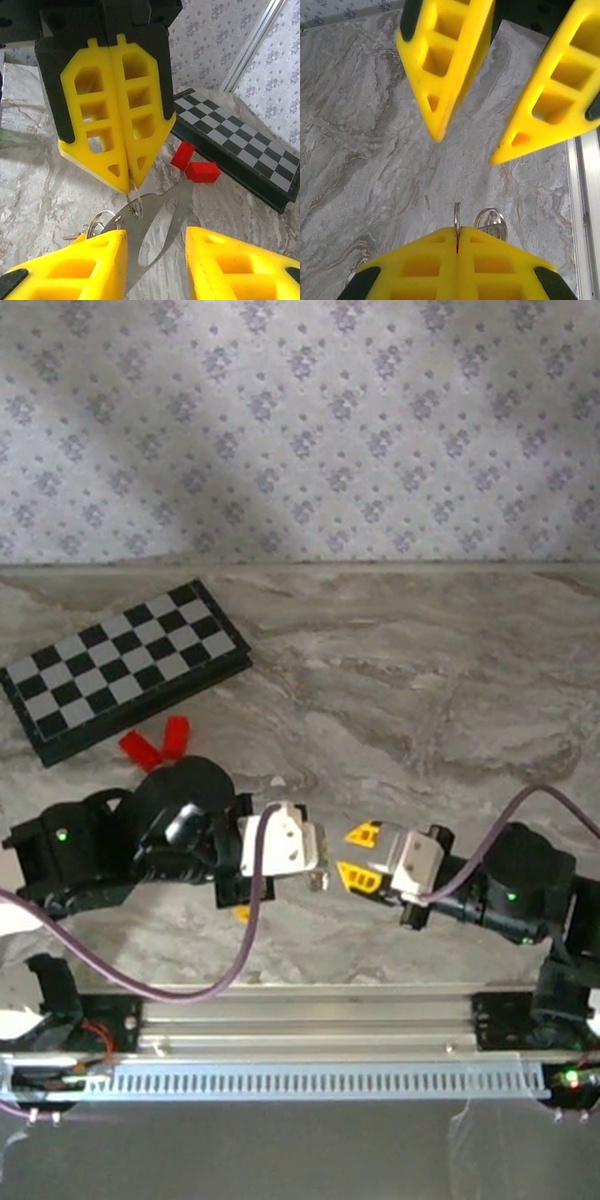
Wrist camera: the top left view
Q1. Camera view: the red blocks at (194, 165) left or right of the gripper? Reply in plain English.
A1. The red blocks at (194, 165) lies to the gripper's right.

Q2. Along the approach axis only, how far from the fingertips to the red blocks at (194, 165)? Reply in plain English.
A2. The remaining forward travel before the fingers are even with the red blocks at (194, 165) is 36.1 centimeters.

